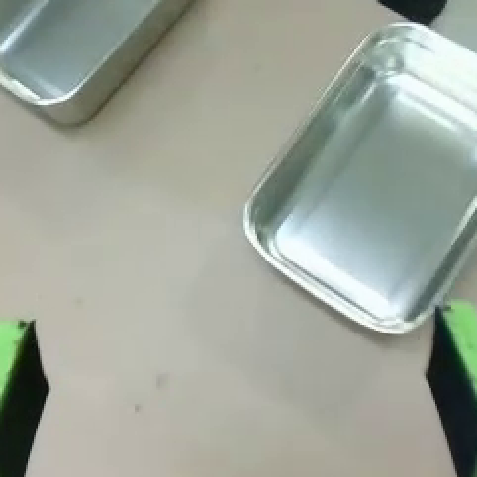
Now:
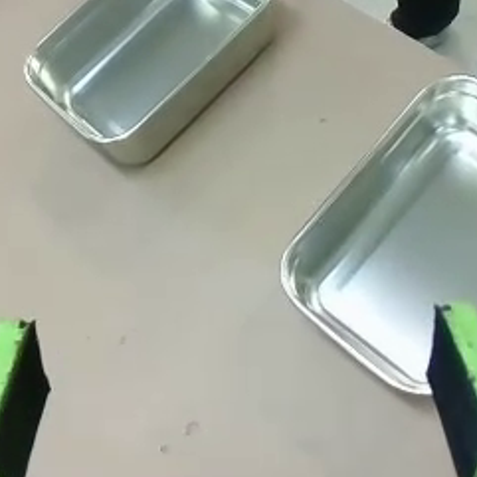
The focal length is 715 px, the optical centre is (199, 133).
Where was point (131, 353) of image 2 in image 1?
[92, 316]
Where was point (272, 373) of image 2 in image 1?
[236, 323]
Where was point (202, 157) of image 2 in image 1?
[142, 111]
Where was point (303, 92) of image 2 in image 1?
[238, 40]
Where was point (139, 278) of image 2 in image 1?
[91, 239]
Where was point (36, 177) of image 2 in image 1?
out of view
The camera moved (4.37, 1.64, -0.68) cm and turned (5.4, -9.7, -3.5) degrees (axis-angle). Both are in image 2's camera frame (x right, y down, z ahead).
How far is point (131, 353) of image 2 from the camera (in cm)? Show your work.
In image 1: (92, 316)
Lens distortion: too large to triangulate
Depth ≈ 46.4 cm
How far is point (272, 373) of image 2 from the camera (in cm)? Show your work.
In image 1: (236, 323)
Lens distortion: too large to triangulate
Depth ≈ 43.3 cm
